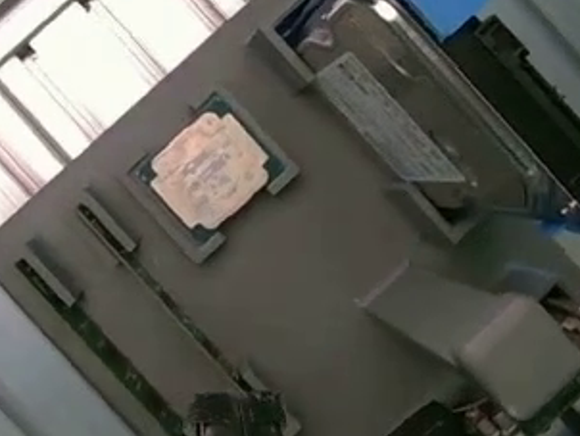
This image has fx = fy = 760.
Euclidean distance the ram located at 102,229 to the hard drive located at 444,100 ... 6.5 inches
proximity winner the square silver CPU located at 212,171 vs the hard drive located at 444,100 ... The hard drive
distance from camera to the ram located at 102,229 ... 13.0 inches
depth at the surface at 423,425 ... 13.2 inches
